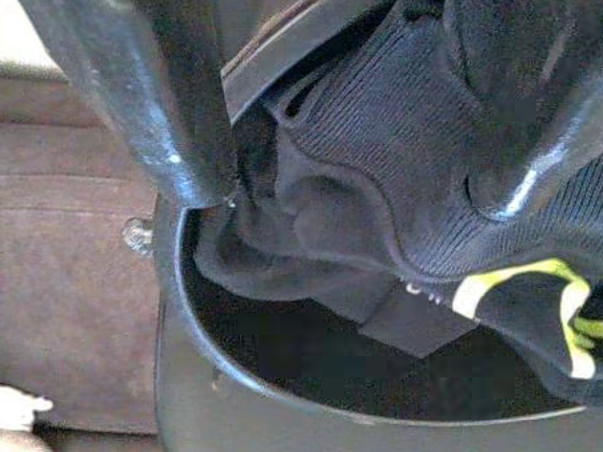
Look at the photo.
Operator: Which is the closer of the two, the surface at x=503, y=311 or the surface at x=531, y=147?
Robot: surface at x=531, y=147
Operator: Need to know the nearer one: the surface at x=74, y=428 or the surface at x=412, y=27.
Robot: surface at x=412, y=27
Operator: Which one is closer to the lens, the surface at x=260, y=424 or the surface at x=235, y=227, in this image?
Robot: surface at x=235, y=227
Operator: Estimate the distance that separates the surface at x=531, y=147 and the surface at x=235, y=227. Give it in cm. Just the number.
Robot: 12.0
